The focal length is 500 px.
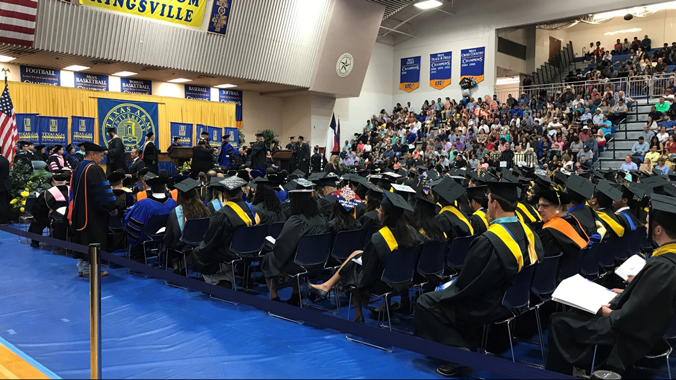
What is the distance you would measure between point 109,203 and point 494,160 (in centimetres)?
1434

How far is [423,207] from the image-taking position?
5379mm

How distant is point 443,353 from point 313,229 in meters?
3.04

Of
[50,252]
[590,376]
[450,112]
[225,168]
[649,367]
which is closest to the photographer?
[590,376]

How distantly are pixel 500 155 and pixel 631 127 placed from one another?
498 centimetres

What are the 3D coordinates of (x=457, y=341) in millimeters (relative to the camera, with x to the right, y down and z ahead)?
(900, 1139, 3770)

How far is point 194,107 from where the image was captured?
20422 mm

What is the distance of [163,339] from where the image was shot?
4.39 m

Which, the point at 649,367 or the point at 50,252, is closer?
the point at 649,367

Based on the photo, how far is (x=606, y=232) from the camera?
210 inches

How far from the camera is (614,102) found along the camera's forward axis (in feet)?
63.1

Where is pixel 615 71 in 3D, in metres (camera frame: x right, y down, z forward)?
(12.26, -5.24, 22.12)

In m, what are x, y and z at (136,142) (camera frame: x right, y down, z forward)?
(-7.53, -1.77, 18.66)

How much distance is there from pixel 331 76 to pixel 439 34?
25.8ft

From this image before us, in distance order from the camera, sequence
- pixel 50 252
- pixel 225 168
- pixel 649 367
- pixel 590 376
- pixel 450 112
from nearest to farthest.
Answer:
pixel 590 376, pixel 649 367, pixel 50 252, pixel 225 168, pixel 450 112

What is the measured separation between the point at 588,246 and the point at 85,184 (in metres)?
5.96

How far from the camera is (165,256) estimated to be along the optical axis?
7078 mm

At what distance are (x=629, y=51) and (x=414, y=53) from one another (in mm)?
10764

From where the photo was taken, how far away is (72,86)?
1742cm

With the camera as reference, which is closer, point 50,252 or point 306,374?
point 306,374

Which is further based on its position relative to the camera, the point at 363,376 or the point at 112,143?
the point at 112,143

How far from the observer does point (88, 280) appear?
652 centimetres

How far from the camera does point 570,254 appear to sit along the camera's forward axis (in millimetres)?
4559
